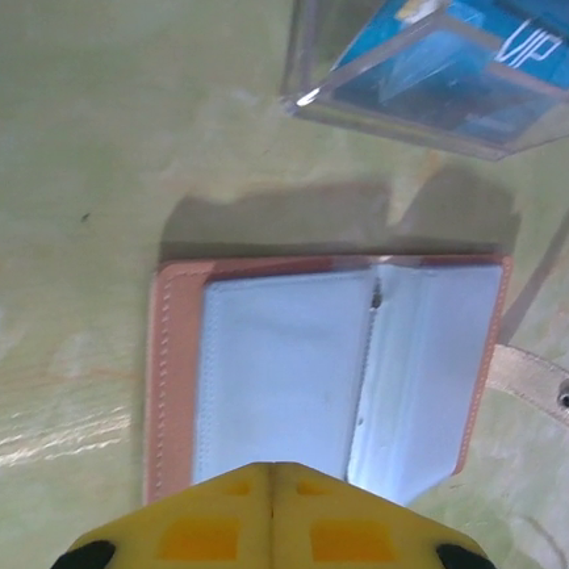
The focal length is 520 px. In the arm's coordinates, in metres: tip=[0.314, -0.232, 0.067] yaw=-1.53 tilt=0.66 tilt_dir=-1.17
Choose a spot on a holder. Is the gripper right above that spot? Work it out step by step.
Holder: pixel (306, 377)
Going straight down, the gripper lands at: (158, 364)
Gap right in the picture ~ 0.045 m
Gap up in the picture ~ -0.013 m
Picture right, in the arm's axes = (cos(yaw), sin(yaw)) = (cos(-1.53), sin(-1.53)) = (0.041, -0.999)
Picture up, in the arm's axes = (-sin(yaw), cos(yaw)) = (0.999, 0.041)
Move = gap right * picture right + gap up * picture up = 0.045 * (0.041, -0.999) + (-0.013) * (0.999, 0.041) = (-0.011, -0.045) m
New position = tip + move = (0.314, -0.232) + (-0.011, -0.045) = (0.303, -0.277) m
Distance to move = sqrt((-0.011)**2 + (-0.045)**2) = 0.046 m
Lined up (within 0.02 m)? 0.046 >= 0.02, so no
